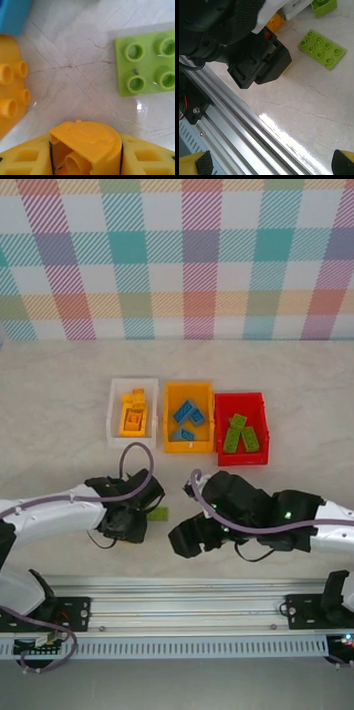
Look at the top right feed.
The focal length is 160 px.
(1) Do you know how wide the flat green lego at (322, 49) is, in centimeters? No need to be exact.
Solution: 3 centimeters
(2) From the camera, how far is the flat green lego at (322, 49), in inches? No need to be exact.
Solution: 9 inches
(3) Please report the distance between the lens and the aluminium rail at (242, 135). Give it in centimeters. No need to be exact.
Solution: 29 centimeters
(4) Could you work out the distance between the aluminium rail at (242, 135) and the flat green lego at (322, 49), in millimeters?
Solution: 194 millimeters
